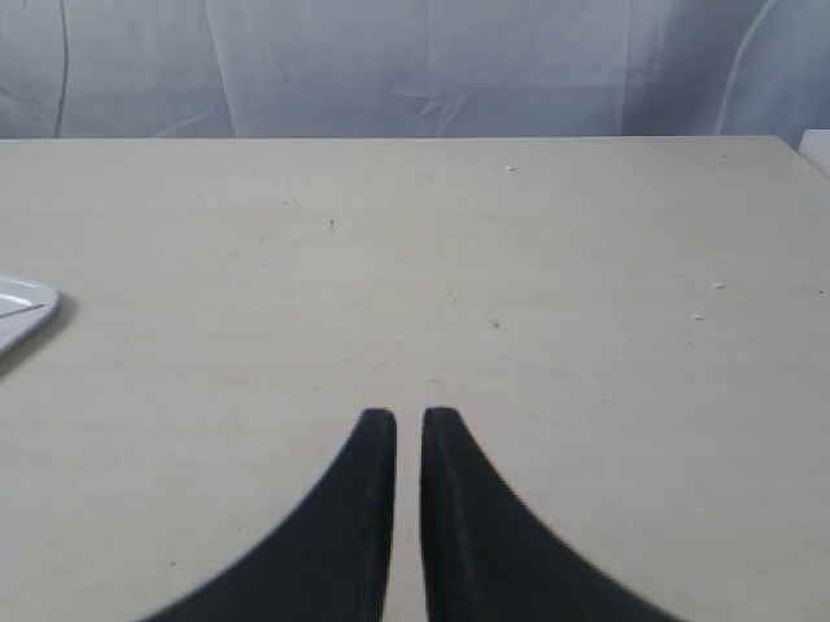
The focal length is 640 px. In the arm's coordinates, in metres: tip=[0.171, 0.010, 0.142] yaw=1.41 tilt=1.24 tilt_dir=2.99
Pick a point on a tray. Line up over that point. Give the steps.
Tray: pixel (20, 312)
Where the gripper would land: below the image
Offset right in the image ≈ -0.268 m
Offset up in the image ≈ 0.255 m
Image right, in the arm's axes = (cos(yaw), sin(yaw)) = (cos(1.41), sin(1.41)) = (0.160, 0.987)
Image up, in the arm's axes = (-sin(yaw), cos(yaw)) = (-0.987, 0.160)
Move = offset right · image right + offset up · image up = -0.268 · (0.160, 0.987) + 0.255 · (-0.987, 0.160) = (-0.295, -0.224) m
Target = tip + move = (0.171, 0.010) + (-0.295, -0.224) = (-0.124, -0.214) m
Distance to move = √((-0.295)² + (-0.224)²) = 0.370 m
Lined up already (within 0.02 m)? 0.370 ≥ 0.02, so no
